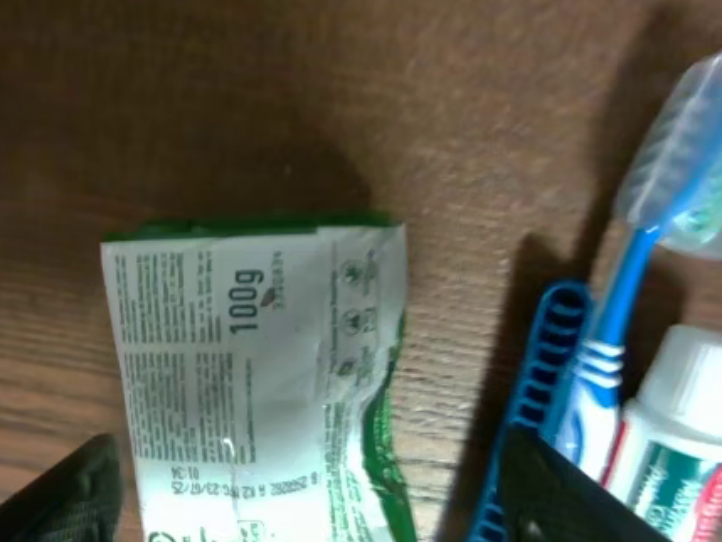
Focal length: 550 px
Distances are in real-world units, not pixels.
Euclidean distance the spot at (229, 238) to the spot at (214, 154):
3 centimetres
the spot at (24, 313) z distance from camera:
12 centimetres
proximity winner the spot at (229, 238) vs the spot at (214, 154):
The spot at (229, 238)
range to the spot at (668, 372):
12 centimetres
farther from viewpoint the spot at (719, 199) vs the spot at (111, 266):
The spot at (719, 199)
